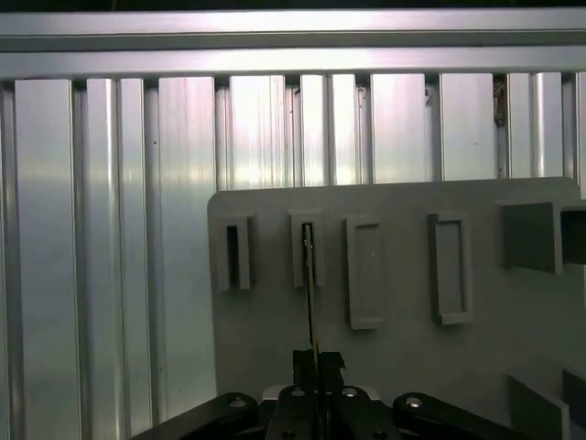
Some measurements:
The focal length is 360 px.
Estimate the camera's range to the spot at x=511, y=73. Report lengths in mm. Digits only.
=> 207
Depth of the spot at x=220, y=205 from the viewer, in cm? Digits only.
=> 19.8
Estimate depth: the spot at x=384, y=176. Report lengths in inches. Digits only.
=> 8.0
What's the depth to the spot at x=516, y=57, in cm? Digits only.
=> 20.6
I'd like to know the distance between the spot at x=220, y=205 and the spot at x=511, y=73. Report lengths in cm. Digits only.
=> 18.3
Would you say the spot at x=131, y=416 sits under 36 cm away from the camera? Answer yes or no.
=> yes
